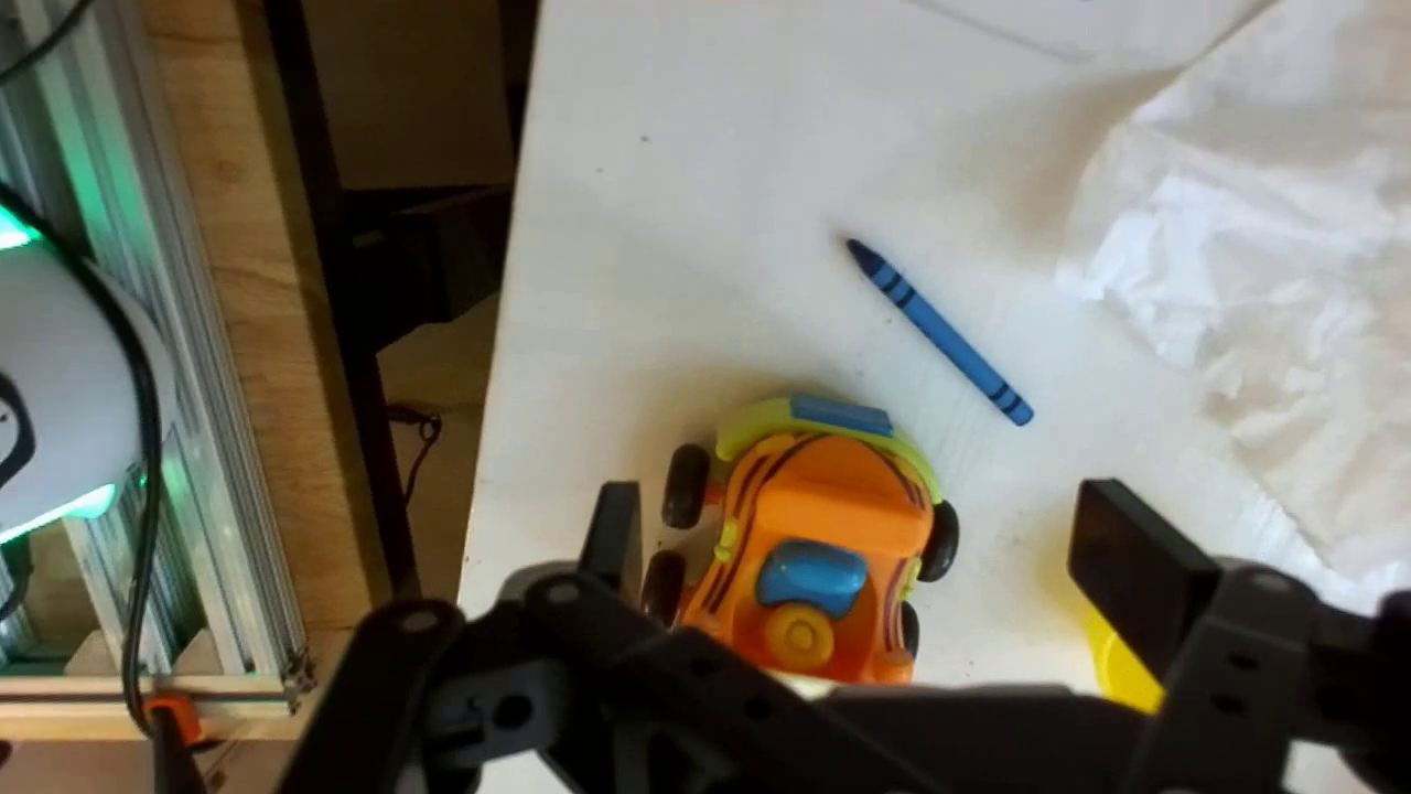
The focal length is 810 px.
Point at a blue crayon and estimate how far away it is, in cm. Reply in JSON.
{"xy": [937, 330], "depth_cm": 25.9}
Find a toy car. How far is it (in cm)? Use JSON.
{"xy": [844, 496], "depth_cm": 23.4}
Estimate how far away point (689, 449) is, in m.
0.27
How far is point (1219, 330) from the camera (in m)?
0.26
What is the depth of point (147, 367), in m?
0.43
